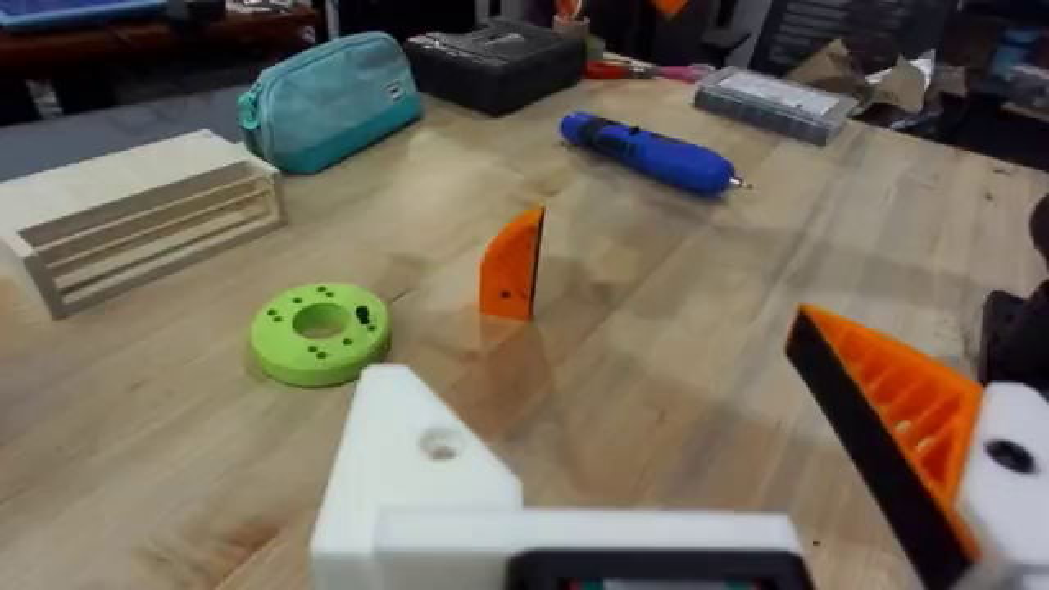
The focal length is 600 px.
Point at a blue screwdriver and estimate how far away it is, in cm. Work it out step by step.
Location: (679, 163)
Edge pixels: (649, 176), (662, 136)
Apparent span = √((662 − 649)² + (176 − 136)²) = 42 px
Physical span ≈ 4.5 cm
Depth = focal length × physical span / apparent span = 600 × 4.5 / 42 = 64.3 cm
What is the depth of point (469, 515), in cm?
10.3
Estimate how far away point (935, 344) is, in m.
0.463
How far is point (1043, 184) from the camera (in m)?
0.732
